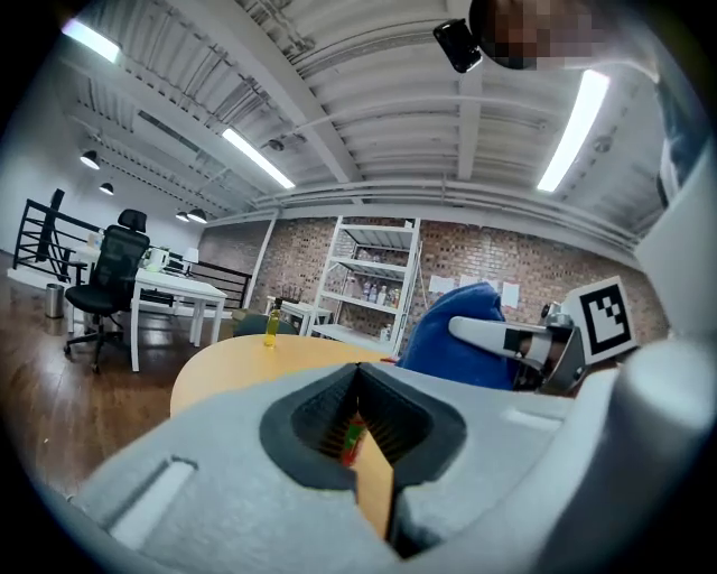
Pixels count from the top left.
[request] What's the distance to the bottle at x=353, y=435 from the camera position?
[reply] around 20 cm
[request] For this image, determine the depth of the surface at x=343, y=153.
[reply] around 196 cm
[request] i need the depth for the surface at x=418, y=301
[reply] around 211 cm
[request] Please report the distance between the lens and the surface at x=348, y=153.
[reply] around 206 cm
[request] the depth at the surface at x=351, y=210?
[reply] around 282 cm
